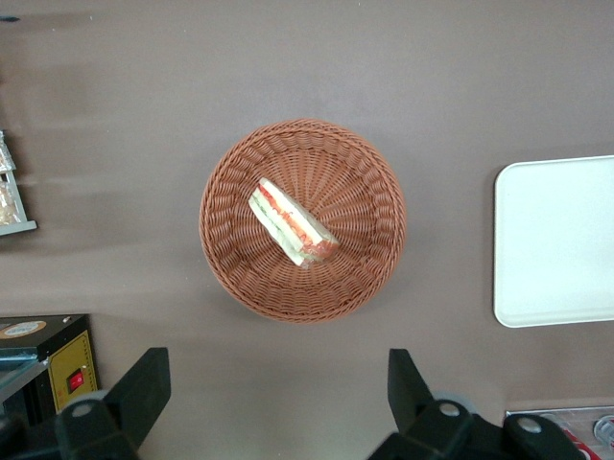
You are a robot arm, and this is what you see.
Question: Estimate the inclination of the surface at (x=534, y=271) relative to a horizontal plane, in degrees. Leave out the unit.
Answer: 1

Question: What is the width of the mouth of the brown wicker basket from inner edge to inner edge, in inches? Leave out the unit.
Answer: 11

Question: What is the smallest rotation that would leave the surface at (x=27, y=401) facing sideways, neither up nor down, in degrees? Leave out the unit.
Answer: 57

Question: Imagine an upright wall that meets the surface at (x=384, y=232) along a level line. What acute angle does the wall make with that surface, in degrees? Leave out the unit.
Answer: 31

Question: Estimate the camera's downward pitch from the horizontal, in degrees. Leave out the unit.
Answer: 80

